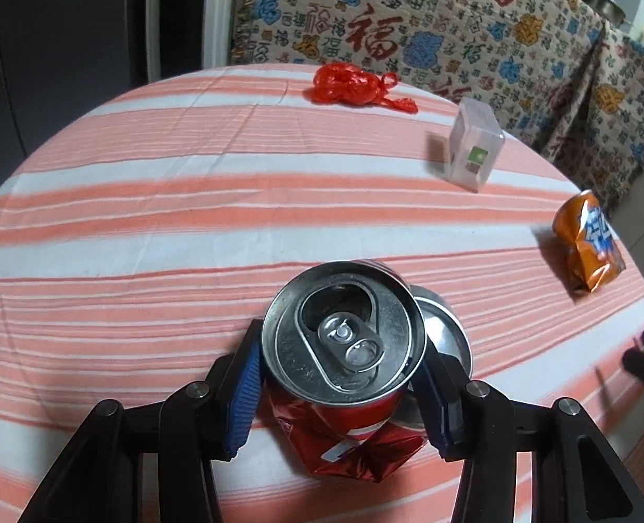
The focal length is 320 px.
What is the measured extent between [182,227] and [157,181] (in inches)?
1.90

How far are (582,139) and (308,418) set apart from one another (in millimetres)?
1014

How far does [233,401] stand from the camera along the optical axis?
7.6 centimetres

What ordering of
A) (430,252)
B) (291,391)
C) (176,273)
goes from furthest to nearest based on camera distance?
(430,252)
(176,273)
(291,391)

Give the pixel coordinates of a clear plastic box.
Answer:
[474, 151]

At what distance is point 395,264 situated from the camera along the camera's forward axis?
179 mm

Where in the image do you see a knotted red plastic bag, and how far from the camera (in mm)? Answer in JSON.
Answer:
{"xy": [354, 86], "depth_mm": 284}

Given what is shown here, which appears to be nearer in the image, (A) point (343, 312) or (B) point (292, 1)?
(A) point (343, 312)

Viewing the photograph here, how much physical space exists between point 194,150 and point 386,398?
0.206m

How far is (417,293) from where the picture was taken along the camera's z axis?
0.127 meters

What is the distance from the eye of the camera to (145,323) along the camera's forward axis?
0.131m

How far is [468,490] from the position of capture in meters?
0.046

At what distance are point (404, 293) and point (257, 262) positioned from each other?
0.085 meters

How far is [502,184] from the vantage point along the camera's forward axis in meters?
0.267

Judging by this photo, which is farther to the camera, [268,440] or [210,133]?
[210,133]

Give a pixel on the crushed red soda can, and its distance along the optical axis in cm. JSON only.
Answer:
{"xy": [344, 369], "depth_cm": 9.3}

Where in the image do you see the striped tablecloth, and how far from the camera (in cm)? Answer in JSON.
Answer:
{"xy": [130, 224], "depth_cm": 16.3}

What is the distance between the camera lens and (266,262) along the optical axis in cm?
16.5

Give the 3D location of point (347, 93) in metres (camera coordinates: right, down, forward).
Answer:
(0.024, -0.167, 0.290)

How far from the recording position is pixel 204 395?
0.076m

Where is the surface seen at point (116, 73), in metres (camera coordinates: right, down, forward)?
(-0.445, -0.391, 0.497)
